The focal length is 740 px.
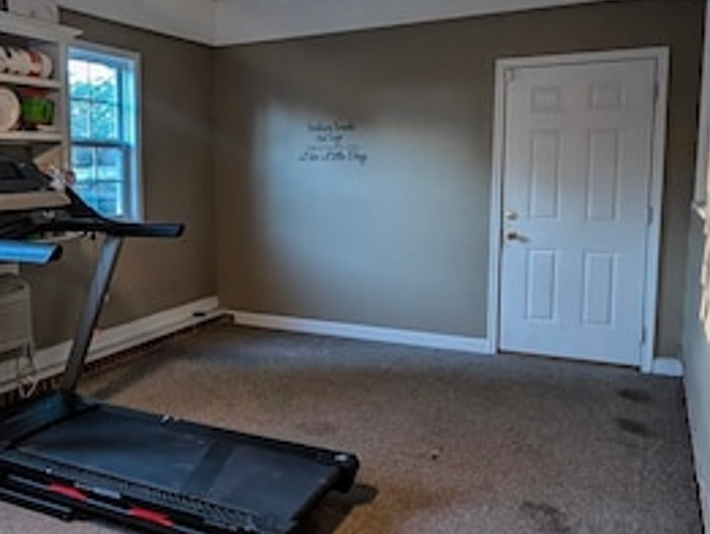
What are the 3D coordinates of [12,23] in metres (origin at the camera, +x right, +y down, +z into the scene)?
(-1.77, -1.25, 3.51)

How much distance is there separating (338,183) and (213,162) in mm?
1078

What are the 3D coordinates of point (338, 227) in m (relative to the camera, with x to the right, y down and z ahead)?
(-0.16, -0.30, 5.58)

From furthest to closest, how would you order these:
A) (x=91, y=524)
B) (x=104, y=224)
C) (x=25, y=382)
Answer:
1. (x=25, y=382)
2. (x=104, y=224)
3. (x=91, y=524)

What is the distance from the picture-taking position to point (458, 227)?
5272mm

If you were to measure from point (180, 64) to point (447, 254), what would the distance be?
94.8 inches

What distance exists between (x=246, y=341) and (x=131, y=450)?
2.31 metres

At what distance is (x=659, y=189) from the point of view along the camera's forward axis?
480 centimetres

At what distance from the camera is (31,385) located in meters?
4.08

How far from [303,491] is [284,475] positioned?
170 mm

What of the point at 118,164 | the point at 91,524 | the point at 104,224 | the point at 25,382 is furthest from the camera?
the point at 118,164

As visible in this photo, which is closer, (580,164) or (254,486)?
(254,486)

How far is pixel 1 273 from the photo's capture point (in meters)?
3.88

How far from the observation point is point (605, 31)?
4.76 meters

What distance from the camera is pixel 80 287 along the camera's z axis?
4546mm

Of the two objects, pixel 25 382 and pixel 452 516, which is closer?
pixel 452 516

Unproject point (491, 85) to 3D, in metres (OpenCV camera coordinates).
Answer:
(0.86, -1.21, 5.05)

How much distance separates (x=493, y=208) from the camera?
5.16 meters

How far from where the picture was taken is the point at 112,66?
4.78 meters

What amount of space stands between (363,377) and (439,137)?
1.76 m

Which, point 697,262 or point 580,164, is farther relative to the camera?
point 580,164

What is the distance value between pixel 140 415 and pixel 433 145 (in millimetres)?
2839

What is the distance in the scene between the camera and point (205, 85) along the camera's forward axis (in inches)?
223
